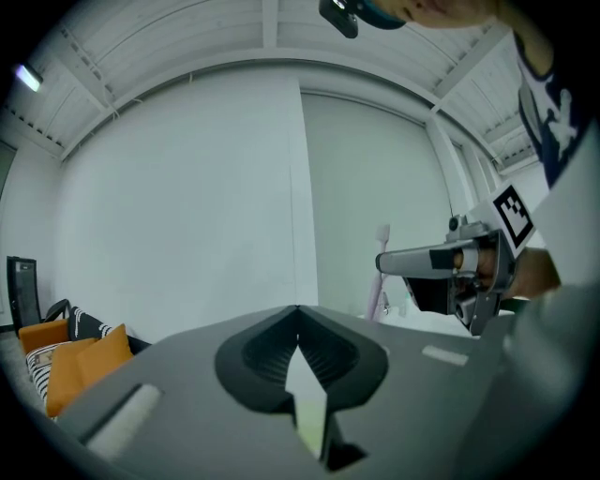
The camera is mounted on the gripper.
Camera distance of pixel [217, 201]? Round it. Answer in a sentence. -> The estimated depth of pixel [217, 201] from the camera is 24 inches.
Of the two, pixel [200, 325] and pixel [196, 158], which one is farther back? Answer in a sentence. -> Checking pixel [200, 325] against pixel [196, 158], the farther from the camera turns out to be pixel [196, 158].
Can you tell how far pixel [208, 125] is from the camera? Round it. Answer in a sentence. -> The distance between the lens and pixel [208, 125] is 25 inches.
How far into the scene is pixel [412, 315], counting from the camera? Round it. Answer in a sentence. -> The photo places pixel [412, 315] at a depth of 21 inches.
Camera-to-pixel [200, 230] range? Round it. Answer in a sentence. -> Pixel [200, 230] lies at roughly 23 inches from the camera.
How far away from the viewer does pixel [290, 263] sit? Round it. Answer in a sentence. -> Pixel [290, 263] appears at a camera distance of 24 inches.
